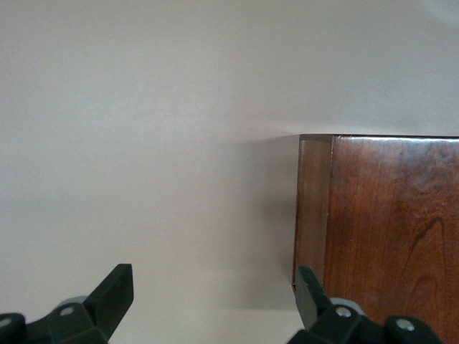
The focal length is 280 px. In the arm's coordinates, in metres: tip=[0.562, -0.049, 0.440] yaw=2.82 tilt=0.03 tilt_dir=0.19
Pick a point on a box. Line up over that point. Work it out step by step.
Box: at (379, 223)
Going straight down, the gripper lands at: (233, 182)
Gap right in the image ≈ 0.215 m
Gap up in the image ≈ -0.035 m
Image right, in the arm's axes = (cos(yaw), sin(yaw)) = (cos(2.82), sin(2.82)) = (-0.949, 0.316)
Image up, in the arm's axes = (-sin(yaw), cos(yaw)) = (-0.316, -0.949)
Move = gap right × image right + gap up × image up = 0.215 × (-0.949, 0.316) + (-0.035) × (-0.316, -0.949) = (-0.193, 0.101) m
New position = tip + move = (0.562, -0.049) + (-0.193, 0.101) = (0.369, 0.052) m
Length of the move = √((-0.193)² + 0.101²) = 0.218 m
Lined up already (within 0.02 m)? 0.218 ≥ 0.02, so no
